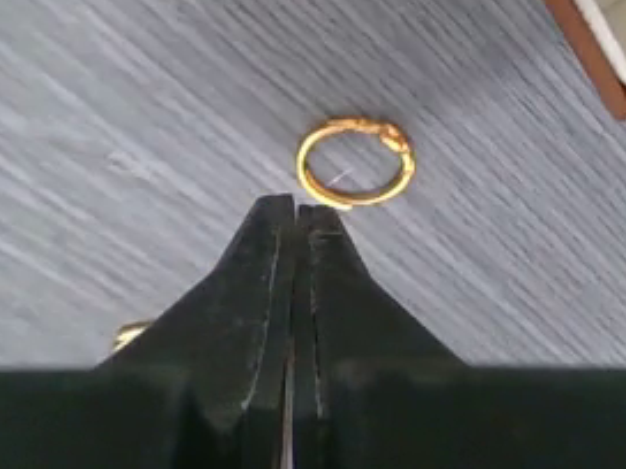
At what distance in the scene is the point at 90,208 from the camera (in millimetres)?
174

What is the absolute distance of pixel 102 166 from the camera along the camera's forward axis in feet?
0.544

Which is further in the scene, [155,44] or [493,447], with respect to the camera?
[155,44]

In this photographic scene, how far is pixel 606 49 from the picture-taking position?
0.121m

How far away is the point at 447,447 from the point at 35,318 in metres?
0.175

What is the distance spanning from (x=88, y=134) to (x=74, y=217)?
2.1cm

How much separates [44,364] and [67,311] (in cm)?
2.0

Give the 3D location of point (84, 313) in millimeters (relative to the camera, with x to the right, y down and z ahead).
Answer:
(-49, 17, 196)

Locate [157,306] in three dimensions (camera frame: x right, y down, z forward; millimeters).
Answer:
(-33, 15, 194)

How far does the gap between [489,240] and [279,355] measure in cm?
10.2

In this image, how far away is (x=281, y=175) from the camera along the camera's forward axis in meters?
0.168

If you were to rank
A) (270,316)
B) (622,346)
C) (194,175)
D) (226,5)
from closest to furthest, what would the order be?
1. (270,316)
2. (226,5)
3. (194,175)
4. (622,346)

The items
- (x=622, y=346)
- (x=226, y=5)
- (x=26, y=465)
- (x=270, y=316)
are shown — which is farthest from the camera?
(x=622, y=346)

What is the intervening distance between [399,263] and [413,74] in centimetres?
4.6

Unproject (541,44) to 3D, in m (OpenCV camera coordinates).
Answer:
(0.038, -0.032, 0.147)

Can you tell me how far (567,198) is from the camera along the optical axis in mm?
172

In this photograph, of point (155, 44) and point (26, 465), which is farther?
point (155, 44)

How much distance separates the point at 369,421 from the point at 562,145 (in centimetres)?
13.7

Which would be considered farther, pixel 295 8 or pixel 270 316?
pixel 295 8

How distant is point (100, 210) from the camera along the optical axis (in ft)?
0.571

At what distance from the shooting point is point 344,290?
0.104m

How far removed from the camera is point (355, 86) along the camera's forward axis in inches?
6.03

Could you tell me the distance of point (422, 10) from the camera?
0.142 m
